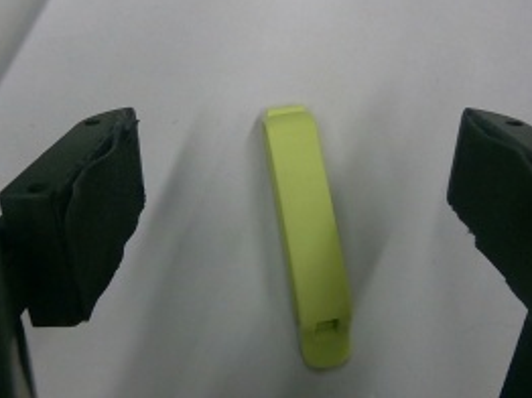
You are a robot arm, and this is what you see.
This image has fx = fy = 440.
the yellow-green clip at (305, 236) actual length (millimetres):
68
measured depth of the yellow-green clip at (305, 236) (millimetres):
108
